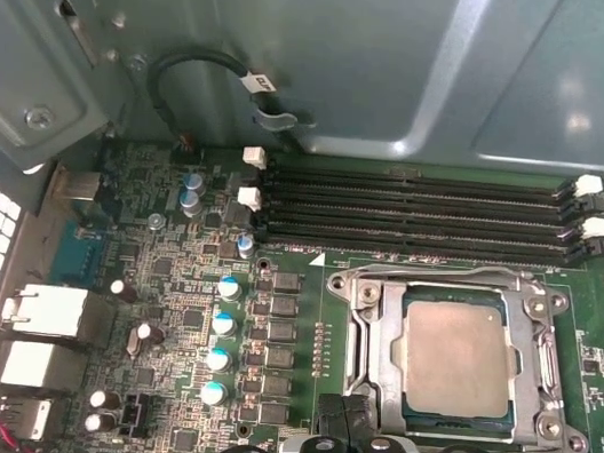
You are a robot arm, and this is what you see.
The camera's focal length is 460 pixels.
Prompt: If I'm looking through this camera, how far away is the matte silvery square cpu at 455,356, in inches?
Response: I'd estimate 6.8 inches.

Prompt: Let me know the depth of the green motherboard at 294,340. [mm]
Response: Close to 181 millimetres.

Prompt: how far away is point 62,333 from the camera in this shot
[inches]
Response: Maybe 6.1 inches.

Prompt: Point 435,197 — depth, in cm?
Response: Maybe 20.7 centimetres.

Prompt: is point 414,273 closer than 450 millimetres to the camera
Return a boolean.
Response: True

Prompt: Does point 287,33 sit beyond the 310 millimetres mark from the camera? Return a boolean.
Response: False

